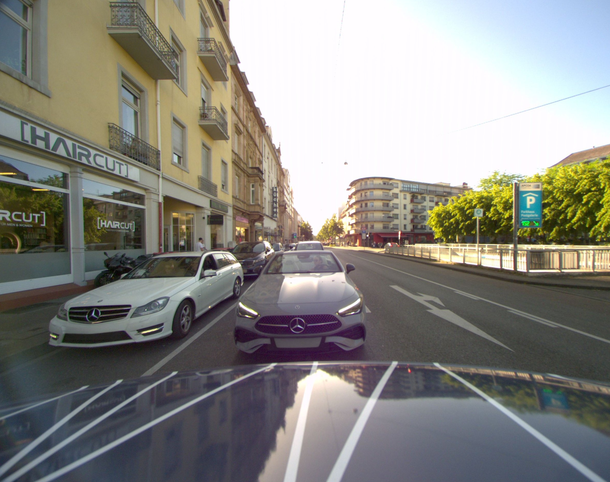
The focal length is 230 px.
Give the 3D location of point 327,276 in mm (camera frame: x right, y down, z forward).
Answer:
(526, 795, 5276)

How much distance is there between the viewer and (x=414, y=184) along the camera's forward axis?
64853 millimetres

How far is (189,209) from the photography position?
1421cm

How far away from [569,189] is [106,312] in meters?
27.2

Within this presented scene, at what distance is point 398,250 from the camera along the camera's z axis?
23850 millimetres

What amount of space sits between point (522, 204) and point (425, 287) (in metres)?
6.37

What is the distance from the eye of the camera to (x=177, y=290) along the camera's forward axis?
435 cm

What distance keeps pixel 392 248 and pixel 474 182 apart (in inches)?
1241

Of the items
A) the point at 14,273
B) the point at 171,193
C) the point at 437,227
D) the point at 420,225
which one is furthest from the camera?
the point at 420,225

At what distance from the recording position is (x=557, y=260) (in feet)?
29.6

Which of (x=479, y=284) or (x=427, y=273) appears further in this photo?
(x=427, y=273)

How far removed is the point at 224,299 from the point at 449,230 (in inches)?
1314

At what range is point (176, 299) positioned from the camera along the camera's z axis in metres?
4.02

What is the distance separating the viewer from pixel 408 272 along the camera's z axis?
12081 mm

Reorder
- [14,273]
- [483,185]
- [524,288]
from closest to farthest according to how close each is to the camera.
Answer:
[14,273]
[524,288]
[483,185]

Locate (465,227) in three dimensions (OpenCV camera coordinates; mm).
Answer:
(19845, -1602, 27931)

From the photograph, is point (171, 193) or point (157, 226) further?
point (171, 193)

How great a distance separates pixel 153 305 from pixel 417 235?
71.1m

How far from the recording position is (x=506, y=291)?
7.51 meters

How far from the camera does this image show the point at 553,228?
18714 mm

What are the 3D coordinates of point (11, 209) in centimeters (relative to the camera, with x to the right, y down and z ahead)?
(-1148, -124, 982)

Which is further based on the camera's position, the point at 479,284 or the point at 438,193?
the point at 438,193

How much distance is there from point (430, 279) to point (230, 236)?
14776 millimetres
